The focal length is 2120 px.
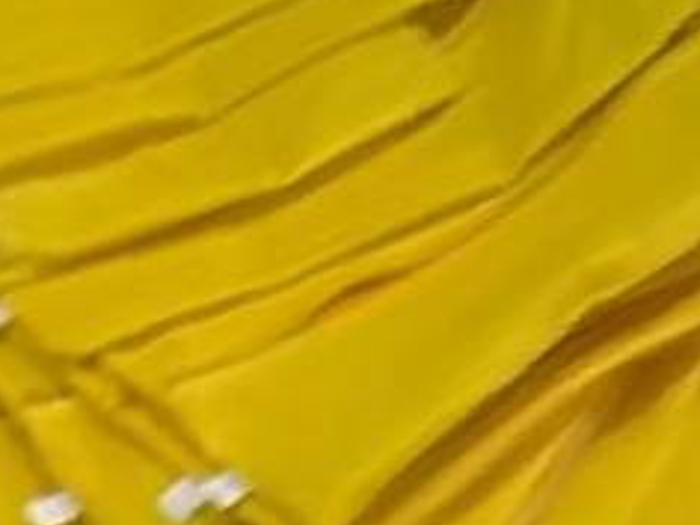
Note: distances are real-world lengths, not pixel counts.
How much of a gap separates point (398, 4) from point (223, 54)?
65 millimetres

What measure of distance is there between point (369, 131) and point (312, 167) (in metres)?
0.025

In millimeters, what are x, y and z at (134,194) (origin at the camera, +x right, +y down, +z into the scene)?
(-69, -22, 682)

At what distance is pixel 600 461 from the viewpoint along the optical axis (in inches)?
25.38

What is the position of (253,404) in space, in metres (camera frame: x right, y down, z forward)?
(-0.027, 0.040, 0.609)

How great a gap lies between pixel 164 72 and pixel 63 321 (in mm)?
129

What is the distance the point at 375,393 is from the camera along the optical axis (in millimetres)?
607

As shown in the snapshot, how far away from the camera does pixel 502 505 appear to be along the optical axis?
608 mm

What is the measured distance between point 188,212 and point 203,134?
0.038 meters

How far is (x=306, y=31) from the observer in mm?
744

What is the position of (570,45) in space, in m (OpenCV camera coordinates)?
(0.073, -0.073, 0.721)

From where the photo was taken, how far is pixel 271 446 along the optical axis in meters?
0.596

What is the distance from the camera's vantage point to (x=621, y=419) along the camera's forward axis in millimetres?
657

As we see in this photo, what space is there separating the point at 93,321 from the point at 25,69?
0.131 metres

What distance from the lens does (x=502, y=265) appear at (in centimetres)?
64.7

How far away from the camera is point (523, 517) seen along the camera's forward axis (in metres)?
0.613

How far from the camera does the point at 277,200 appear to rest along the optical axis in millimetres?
686

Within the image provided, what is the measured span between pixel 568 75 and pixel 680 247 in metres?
0.096
